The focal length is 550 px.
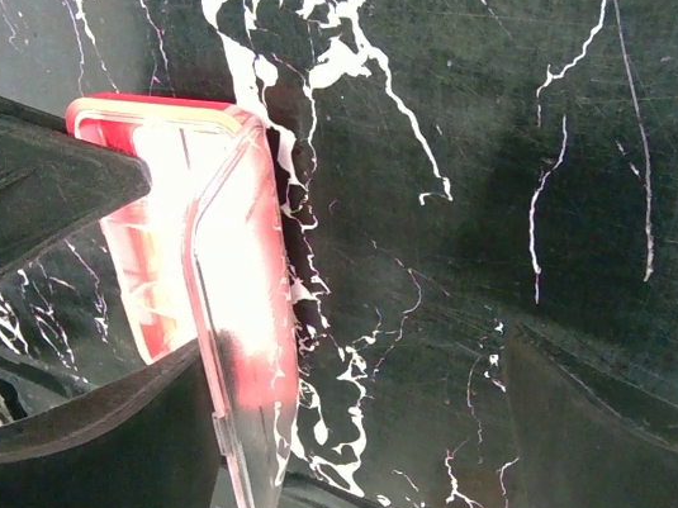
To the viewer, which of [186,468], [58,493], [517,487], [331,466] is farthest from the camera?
[331,466]

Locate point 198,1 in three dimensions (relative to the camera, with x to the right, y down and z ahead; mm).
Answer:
(-40, -72, 160)

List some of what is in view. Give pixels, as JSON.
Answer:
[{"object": "clear lid", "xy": [242, 335]}]

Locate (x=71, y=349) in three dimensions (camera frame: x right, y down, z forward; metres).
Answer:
(-0.146, 0.052, 0.309)

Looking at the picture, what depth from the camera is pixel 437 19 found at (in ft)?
0.427

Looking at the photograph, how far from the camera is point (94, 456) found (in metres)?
0.076

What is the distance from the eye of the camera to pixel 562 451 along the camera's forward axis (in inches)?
3.96

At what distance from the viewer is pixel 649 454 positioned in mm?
68

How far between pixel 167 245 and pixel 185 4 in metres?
0.081

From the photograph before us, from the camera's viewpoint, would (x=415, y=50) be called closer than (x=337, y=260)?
Yes

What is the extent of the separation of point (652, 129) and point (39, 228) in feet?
0.554

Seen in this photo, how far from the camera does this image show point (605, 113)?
122mm

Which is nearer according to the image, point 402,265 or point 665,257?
point 665,257

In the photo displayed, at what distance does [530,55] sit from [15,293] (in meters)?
0.291

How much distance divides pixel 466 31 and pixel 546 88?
0.023m

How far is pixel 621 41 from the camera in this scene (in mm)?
114

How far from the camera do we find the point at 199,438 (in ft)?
0.392

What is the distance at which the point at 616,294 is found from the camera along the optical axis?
0.466 ft
